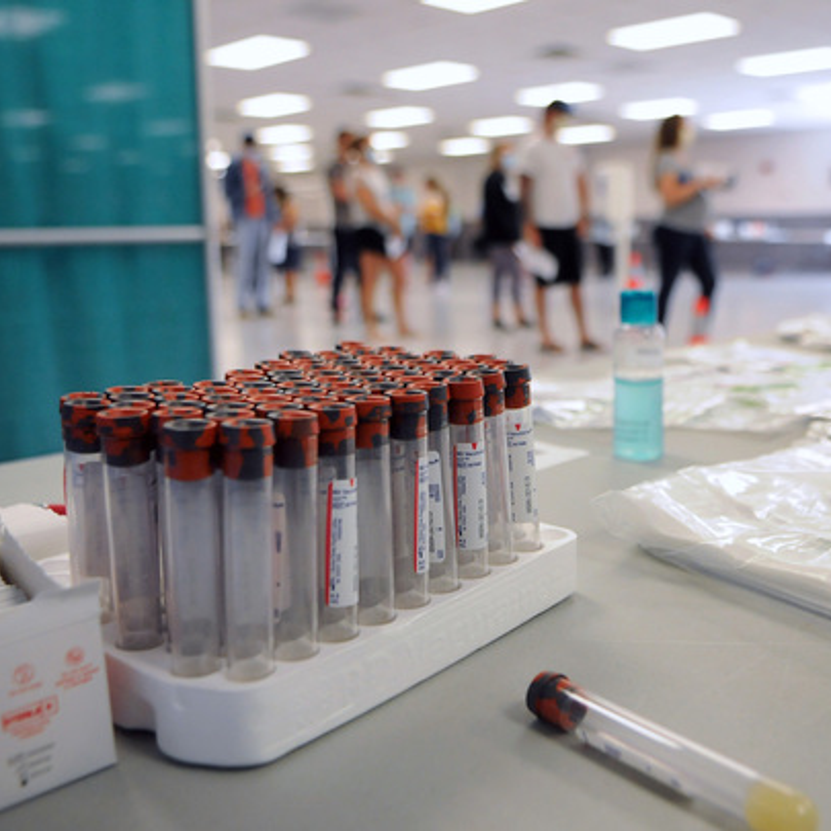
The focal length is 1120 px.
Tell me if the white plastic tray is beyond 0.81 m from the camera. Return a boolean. false
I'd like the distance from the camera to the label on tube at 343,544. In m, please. 0.436 m
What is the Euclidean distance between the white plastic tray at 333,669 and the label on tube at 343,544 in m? 0.048 m
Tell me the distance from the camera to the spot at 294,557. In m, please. 0.433 m
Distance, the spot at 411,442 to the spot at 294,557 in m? 0.068 m
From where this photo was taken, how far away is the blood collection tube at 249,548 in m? 0.422 m
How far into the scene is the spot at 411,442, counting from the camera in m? 0.466 m
